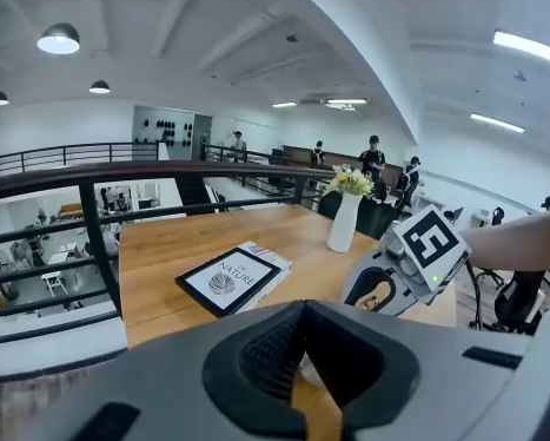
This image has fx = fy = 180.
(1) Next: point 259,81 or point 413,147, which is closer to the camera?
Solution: point 413,147
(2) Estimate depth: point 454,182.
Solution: approximately 339 cm
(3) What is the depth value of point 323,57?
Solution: approximately 308 cm
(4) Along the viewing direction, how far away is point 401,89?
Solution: approximately 196 cm
